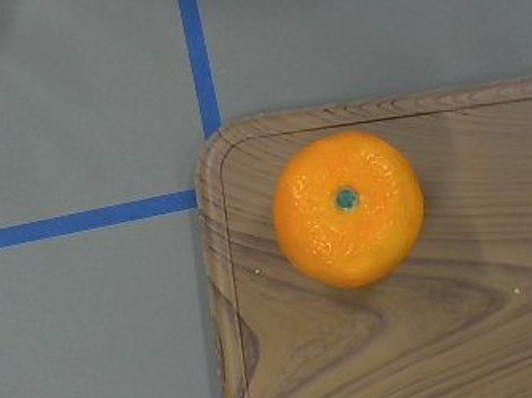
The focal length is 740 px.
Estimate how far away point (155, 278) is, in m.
0.390
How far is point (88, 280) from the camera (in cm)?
39.1
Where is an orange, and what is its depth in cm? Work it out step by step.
Position in the image: (345, 195)
Endpoints: (348, 131), (348, 286)
Size in pixels = 286 − 131 = 155 px
Actual size ≈ 7.1 cm
Depth = focal length × actual size / size in pixels = 740 × 7.1 / 155 = 33.9 cm
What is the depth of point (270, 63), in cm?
40.1
